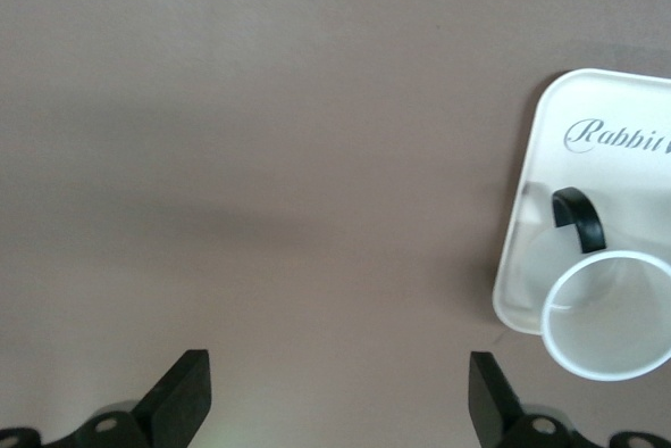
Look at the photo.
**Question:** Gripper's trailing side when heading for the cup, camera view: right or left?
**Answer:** Left

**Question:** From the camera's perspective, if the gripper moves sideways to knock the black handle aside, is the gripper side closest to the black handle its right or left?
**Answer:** Right

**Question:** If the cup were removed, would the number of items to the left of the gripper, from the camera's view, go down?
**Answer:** No

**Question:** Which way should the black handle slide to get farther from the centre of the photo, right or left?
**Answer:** Right

